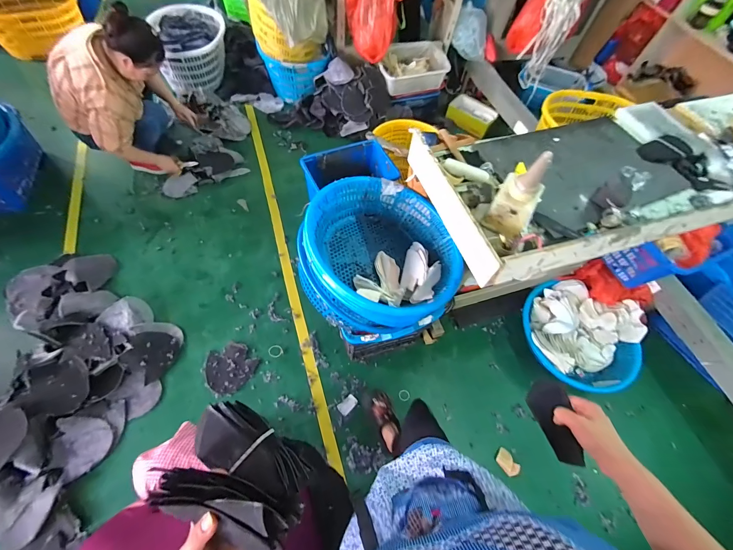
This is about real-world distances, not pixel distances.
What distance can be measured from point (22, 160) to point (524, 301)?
2504 millimetres

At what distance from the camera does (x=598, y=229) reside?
2.908 ft

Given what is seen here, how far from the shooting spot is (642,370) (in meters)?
1.292

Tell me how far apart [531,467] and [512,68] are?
228.2 cm

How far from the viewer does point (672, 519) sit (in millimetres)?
382

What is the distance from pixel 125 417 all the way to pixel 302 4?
6.813 ft

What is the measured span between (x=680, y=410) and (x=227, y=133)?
8.203 feet

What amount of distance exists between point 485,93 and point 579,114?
0.704 metres

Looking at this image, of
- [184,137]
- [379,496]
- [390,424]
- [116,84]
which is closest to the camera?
[379,496]

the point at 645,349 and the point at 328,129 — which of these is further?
the point at 328,129

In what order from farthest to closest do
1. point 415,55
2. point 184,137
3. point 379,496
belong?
point 415,55
point 184,137
point 379,496

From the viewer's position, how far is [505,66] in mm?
2077

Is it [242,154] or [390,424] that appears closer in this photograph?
[390,424]

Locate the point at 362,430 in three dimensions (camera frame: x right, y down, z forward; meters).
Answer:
(-0.017, 0.617, 1.250)

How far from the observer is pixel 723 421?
1165 millimetres

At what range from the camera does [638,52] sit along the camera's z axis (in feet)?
6.147

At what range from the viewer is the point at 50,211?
5.250 ft

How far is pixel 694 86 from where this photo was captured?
66.25 inches

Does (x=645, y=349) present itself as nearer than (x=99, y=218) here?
Yes

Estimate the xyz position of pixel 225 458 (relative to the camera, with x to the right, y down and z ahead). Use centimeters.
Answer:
(-16.9, 21.9, 37.7)

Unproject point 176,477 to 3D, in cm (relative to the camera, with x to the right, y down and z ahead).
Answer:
(-19.6, 20.9, 32.7)

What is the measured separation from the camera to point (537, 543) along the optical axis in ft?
0.885

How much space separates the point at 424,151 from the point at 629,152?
2.262 ft
